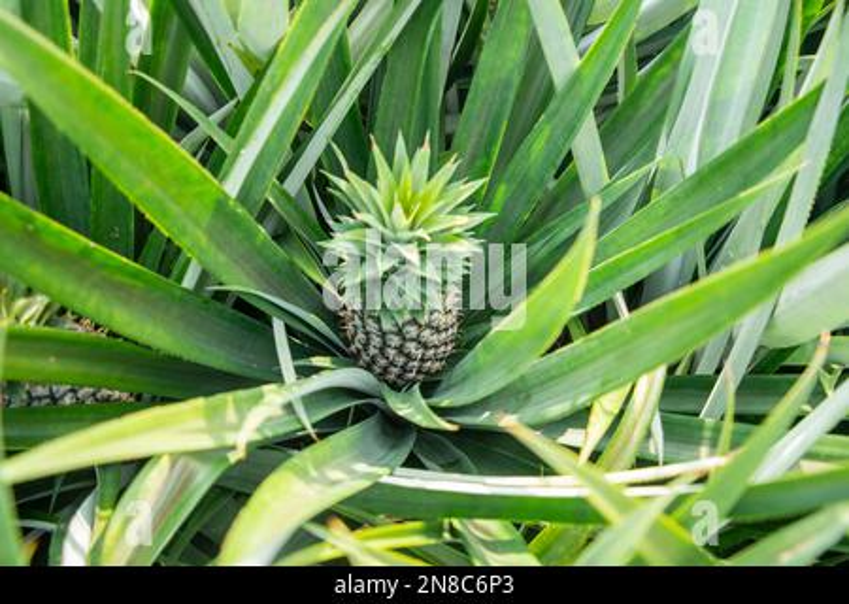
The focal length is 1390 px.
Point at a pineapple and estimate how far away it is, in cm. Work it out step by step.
Location: (402, 263)
Edge pixels: (397, 387), (402, 140)
Size in pixels = sqrt((402 - 397)**2 + (387 - 140)**2) = 247 px
True size ~ 21.9 cm
Depth = focal length * true size / size in pixels = 1390 * 21.9 / 247 = 123.2 cm
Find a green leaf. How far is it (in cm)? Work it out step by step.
Location: (719, 178)
Edge pixels: (599, 257), (819, 93)
Size in pixels = sqrt((819 - 599)**2 + (257 - 93)**2) = 274 px
True size ~ 25.0 cm
Depth = focal length * true size / size in pixels = 1390 * 25.0 / 274 = 126.8 cm
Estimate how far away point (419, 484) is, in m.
1.183
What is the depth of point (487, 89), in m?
1.366
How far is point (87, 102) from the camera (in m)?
1.049
